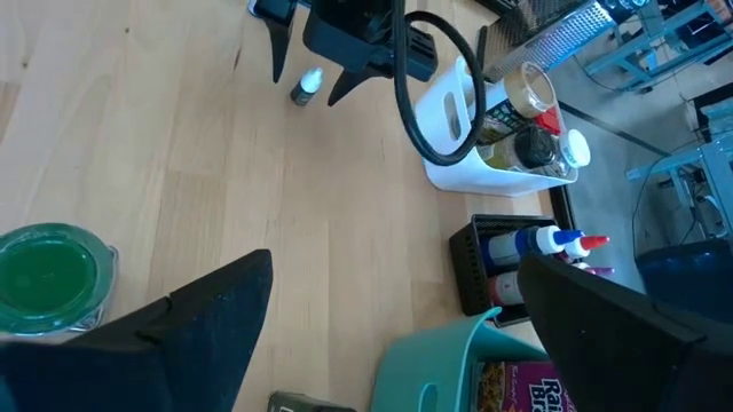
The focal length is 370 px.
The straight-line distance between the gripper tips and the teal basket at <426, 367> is 19 centimetres.
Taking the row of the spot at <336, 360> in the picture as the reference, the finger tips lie above it.
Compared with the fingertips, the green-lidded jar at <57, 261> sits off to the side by 14 centimetres left.
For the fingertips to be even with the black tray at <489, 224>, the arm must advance 28 centimetres.
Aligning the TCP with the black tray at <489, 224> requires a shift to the right.
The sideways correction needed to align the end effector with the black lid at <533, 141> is 16 centimetres right.
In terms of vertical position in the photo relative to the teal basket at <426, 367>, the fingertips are further up.
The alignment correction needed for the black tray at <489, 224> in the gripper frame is 13 centimetres right and 11 centimetres down.
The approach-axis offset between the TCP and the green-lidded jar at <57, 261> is 4 centimetres.
